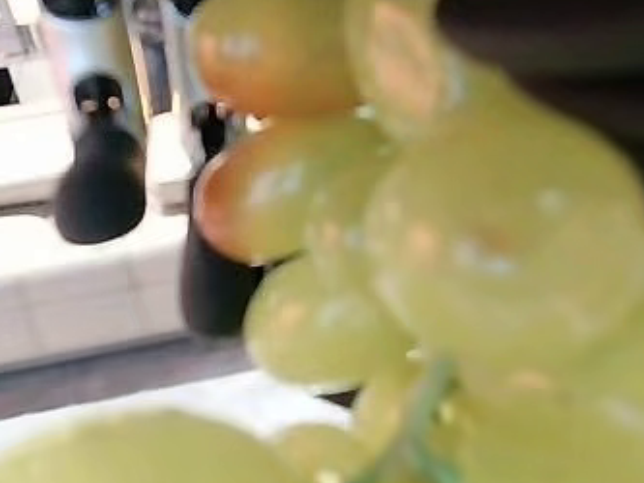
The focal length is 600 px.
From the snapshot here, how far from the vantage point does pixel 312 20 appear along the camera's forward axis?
0.304 ft

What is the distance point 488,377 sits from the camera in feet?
0.211

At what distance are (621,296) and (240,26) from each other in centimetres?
6.9

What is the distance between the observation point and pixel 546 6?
0.058 m

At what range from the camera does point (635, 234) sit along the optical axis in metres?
0.058

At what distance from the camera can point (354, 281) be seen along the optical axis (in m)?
0.079

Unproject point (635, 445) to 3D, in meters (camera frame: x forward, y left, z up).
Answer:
(0.059, -0.029, -0.019)

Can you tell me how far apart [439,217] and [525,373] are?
18 mm

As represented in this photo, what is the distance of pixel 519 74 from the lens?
0.064 m

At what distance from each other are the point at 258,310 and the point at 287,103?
0.036 meters

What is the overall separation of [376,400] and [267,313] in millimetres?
22

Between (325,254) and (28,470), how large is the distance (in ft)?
0.152

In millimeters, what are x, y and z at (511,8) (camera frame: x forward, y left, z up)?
(61, -18, 22)

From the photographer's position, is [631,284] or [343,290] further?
[343,290]

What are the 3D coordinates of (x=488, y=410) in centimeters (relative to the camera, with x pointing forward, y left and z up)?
(6.5, -1.8, -1.8)

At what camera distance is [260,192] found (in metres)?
0.099

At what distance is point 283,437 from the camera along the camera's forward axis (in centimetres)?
8.6

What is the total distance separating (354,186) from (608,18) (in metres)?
0.036

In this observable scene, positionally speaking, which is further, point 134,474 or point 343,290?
point 343,290

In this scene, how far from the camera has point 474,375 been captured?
6.5cm
